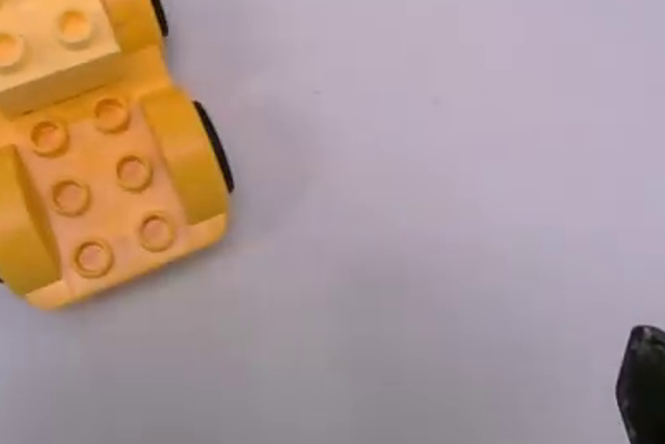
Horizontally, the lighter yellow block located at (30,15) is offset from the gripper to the left.
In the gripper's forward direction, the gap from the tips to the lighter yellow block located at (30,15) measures 74 millimeters.
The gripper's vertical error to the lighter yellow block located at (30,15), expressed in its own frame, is 32 millimeters up.
